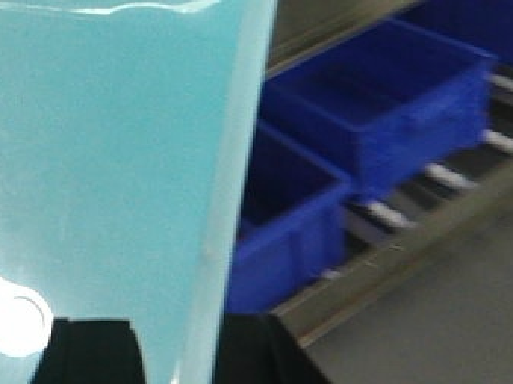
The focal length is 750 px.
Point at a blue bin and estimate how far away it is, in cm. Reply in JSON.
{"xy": [412, 117], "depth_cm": 111.1}
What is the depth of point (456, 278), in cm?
144.4
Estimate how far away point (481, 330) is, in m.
1.40
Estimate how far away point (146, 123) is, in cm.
21.0
